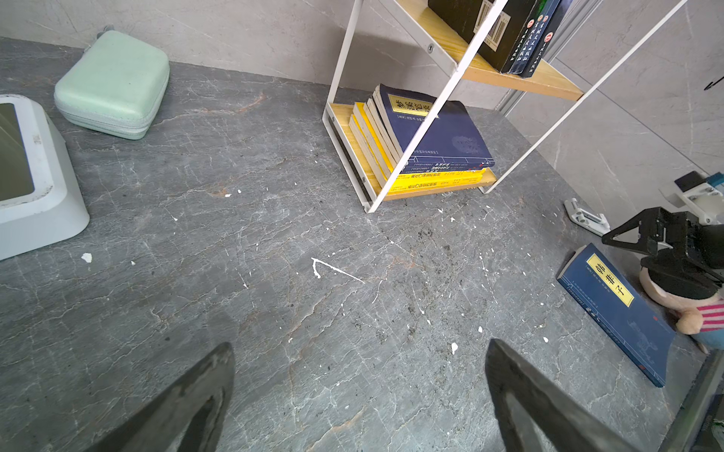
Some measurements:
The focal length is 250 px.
Before grasping the larger black book located at (x=499, y=46), what lateral and vertical alignment move is needed?
Options: 13.9 cm to the left, then 11.5 cm up | 13.9 cm to the left, then 11.5 cm down | 13.9 cm to the right, then 11.5 cm up | 13.9 cm to the right, then 11.5 cm down
13.9 cm to the right, then 11.5 cm up
Before grasping the pale green case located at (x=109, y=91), what lateral and vertical alignment move is needed?
Options: 27.5 cm to the left, then 7.6 cm up | 27.5 cm to the left, then 7.6 cm down | 27.5 cm to the right, then 7.6 cm up | 27.5 cm to the right, then 7.6 cm down
27.5 cm to the left, then 7.6 cm up
I need the approach-axis distance from the fingertips to the pale green case.
Options: 24.8 cm | 53.9 cm | 36.6 cm | 16.9 cm
24.8 cm
How far in front of the end effector tip, along its axis, is the larger black book located at (x=499, y=46)?
Options: 41.4 cm | 22.9 cm
22.9 cm
